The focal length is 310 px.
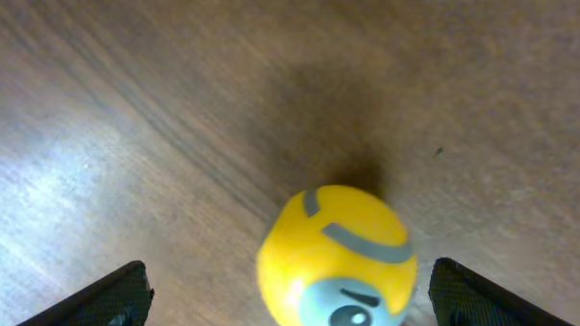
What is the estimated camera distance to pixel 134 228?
0.528ft

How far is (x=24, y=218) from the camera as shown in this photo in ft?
0.551

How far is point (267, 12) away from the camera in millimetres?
133

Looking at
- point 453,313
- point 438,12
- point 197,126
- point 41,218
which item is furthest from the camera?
point 41,218

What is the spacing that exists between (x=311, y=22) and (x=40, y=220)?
172 mm

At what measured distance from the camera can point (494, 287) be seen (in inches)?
2.81

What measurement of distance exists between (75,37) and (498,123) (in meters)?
0.193

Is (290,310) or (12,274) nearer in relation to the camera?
(290,310)

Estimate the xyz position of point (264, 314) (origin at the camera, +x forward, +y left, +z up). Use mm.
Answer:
(162, 13, -79)

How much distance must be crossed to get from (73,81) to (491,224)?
0.677ft

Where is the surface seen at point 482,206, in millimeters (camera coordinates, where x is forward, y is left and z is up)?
(138, -86, -19)

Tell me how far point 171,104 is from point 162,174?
35 mm

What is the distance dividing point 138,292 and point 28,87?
12.9cm

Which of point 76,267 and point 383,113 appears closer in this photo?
point 383,113

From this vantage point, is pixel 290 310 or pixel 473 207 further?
pixel 473 207

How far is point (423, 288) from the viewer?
0.149m

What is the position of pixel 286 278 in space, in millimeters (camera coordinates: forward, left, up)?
(97, 1, -36)

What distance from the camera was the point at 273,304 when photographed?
0.103 m

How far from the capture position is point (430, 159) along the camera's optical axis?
0.137m

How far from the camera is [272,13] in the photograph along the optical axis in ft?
0.437

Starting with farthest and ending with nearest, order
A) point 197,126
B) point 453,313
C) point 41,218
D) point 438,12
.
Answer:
point 41,218
point 197,126
point 438,12
point 453,313

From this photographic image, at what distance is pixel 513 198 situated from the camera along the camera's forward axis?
0.445ft

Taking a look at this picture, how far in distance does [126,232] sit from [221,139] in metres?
0.073
